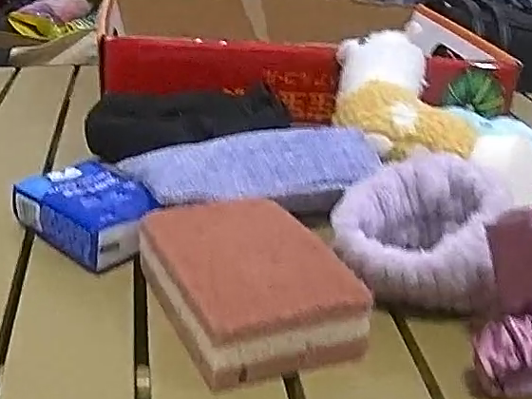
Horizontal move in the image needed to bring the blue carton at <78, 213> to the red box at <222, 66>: right.
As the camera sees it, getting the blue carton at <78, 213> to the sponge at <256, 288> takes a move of 7.9 cm to the right, 3.8 cm down and 6.3 cm back.
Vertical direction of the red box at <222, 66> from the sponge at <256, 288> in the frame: up
